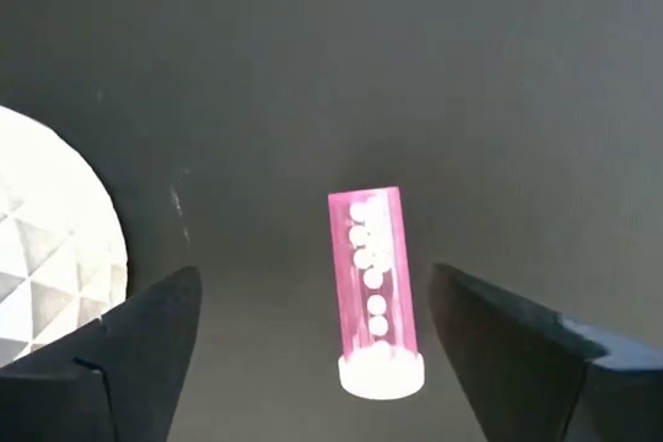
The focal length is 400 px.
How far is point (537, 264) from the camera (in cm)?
11.0
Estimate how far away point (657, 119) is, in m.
0.10
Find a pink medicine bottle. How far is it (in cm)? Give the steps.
Pixel: (378, 289)
Edge pixels: (362, 190), (384, 399)
Span in the image = sqrt((384 - 362)^2 + (399 - 190)^2) = 210 px
Physical span ≈ 5.2 cm
Distance = focal length * physical span / span in the image = 400 * 5.2 / 210 = 9.9 cm
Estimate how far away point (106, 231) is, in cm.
12.5
